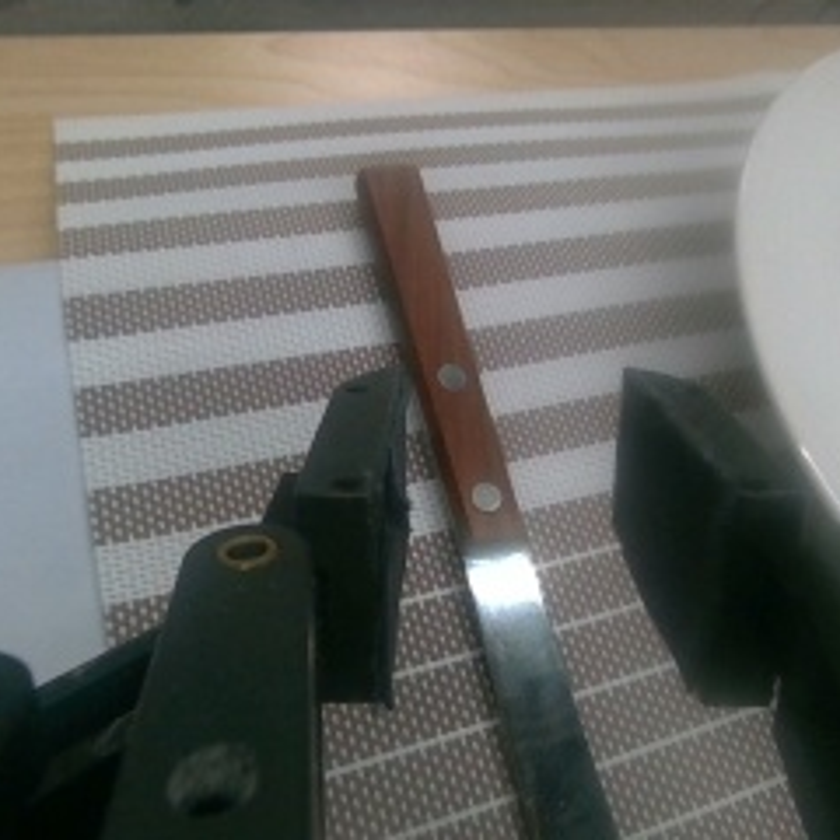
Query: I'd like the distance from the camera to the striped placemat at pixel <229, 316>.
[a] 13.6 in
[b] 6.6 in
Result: b
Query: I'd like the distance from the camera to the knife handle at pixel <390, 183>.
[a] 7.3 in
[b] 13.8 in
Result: a
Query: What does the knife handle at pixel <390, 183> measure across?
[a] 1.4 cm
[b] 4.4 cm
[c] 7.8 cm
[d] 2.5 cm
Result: a
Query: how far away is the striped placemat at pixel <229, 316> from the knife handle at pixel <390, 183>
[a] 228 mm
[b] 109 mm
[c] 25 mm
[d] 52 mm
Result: d
